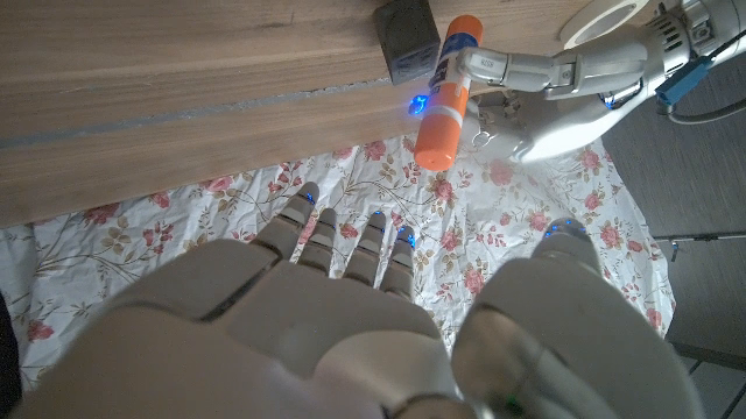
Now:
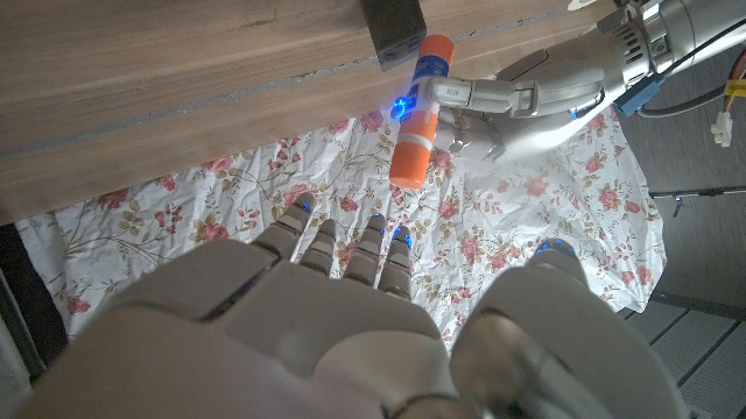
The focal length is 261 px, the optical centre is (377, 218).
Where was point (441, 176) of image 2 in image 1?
[443, 206]
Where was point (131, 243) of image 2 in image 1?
[112, 263]
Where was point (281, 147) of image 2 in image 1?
[283, 170]
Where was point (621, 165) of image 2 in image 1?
[620, 204]
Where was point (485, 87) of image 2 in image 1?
[522, 60]
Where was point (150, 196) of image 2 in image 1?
[141, 212]
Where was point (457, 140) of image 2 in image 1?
[483, 131]
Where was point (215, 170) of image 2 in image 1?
[212, 189]
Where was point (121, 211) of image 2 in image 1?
[108, 227]
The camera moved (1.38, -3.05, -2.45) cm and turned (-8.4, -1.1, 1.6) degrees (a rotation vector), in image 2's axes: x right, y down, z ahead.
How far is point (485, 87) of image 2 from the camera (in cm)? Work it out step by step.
Match in image 1: (522, 60)
Lens distortion: small, but non-square pixels can throw off triangulation
Depth ≈ 15.1 cm
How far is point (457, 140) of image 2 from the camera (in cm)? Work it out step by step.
Match in image 1: (483, 131)
Lens distortion: small
Corrected for the turn = (483, 131) rotated by (8.4, 1.1, -1.6) degrees = (493, 82)
Parallax in y = 82 − 140 = -58 px
Pixels from centre = 82 − 218 = -136 px
Depth = (focal length × move down − pixels from centre × move ahead) ÷ parallax = (261 × (-3.05) − (-136) × (-2.45)) ÷ (-58) = (-796.05 − 333.2) ÷ (-58) = -1129.25 ÷ (-58) = 19.5 cm
